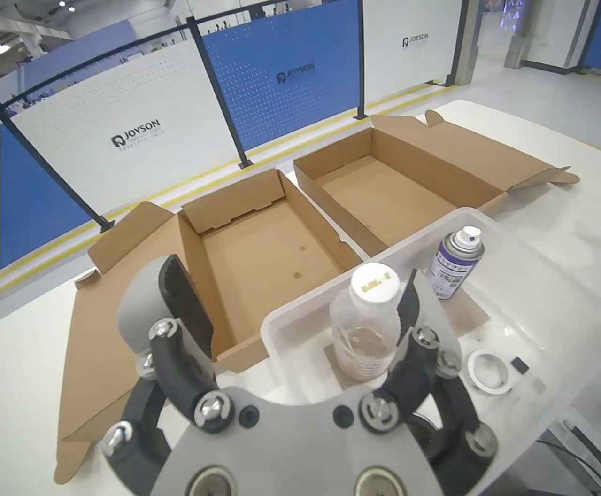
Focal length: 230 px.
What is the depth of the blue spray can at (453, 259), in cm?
25.3
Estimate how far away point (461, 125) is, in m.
0.575
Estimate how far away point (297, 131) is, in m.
2.451
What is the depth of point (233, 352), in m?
0.249
